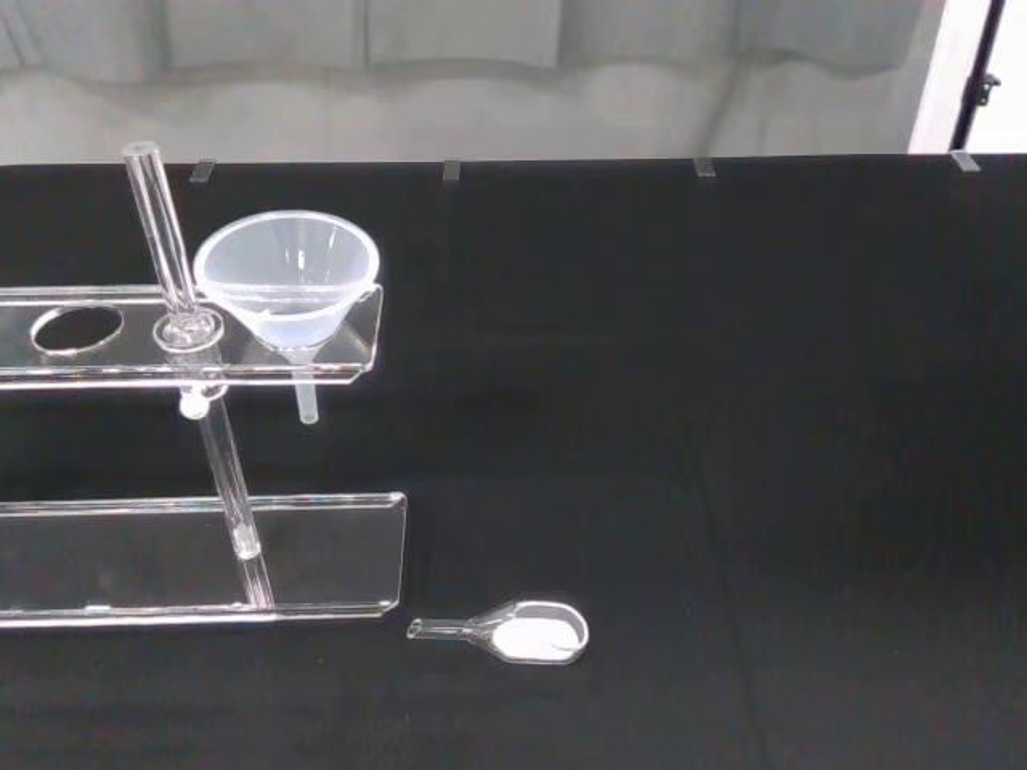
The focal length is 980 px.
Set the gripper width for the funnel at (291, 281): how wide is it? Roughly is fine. 75 millimeters
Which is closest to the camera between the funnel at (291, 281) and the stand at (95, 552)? the funnel
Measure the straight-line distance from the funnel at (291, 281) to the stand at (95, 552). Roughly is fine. 254 millimeters
